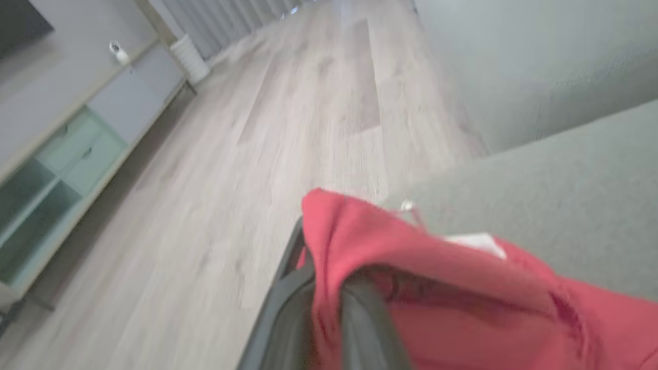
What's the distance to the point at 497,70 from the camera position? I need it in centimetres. about 56.6 centimeters
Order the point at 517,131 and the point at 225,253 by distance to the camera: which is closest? the point at 517,131
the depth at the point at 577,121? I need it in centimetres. about 46.3 centimeters
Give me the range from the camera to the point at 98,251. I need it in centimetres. about 160.6 centimeters
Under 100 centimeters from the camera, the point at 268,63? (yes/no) no
